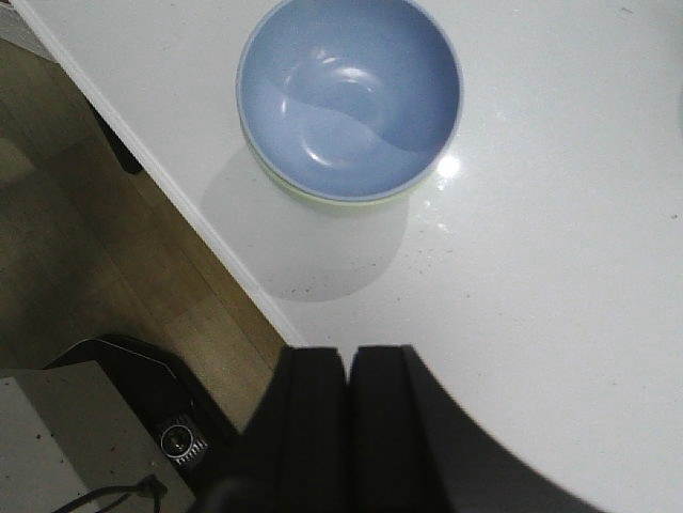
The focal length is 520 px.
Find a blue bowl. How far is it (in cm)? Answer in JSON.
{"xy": [350, 96], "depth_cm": 36.6}
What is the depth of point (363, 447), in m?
0.08
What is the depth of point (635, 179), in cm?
39.2
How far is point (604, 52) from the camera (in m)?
0.43
